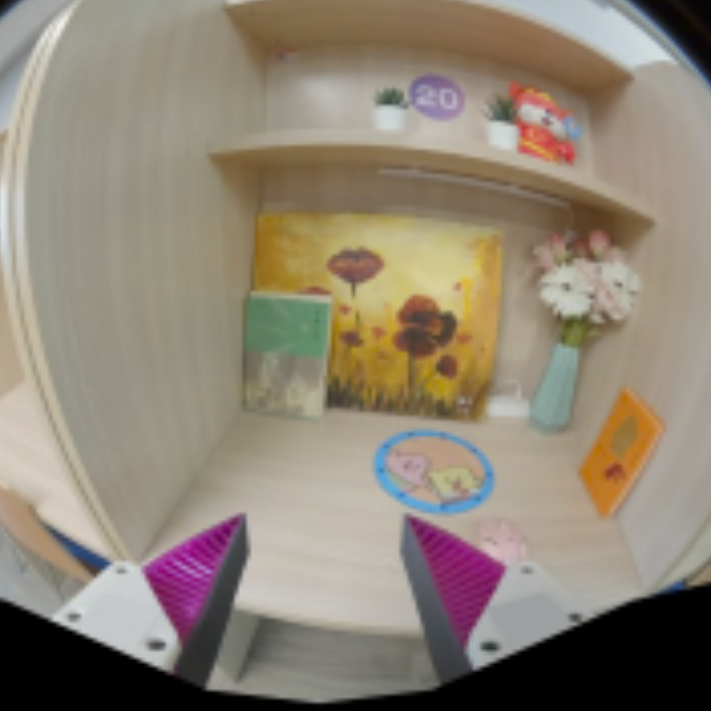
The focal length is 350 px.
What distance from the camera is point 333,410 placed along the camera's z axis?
73.8 centimetres

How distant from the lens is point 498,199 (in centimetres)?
64.6

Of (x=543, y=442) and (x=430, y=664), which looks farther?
(x=430, y=664)

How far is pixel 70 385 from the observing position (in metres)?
0.26

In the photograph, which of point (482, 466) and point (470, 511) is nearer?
point (470, 511)

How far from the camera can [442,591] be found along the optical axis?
8.8cm

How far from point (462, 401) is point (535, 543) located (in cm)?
33.7

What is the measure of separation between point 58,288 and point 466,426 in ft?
2.37

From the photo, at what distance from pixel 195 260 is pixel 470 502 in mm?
563

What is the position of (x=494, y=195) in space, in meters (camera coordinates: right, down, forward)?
(0.297, -0.336, 0.645)

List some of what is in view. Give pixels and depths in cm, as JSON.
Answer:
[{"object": "worktop", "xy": [292, 478], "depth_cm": 53.9}, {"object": "round mat", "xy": [434, 466], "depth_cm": 58.4}]

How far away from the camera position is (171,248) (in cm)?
40.9

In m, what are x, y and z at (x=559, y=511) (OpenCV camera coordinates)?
(0.353, 0.250, 0.478)

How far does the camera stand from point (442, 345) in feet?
2.25

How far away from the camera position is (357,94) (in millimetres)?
585

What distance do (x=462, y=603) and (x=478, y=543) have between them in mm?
425

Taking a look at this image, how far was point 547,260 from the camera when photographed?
59.8cm

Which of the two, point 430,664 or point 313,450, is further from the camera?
point 430,664
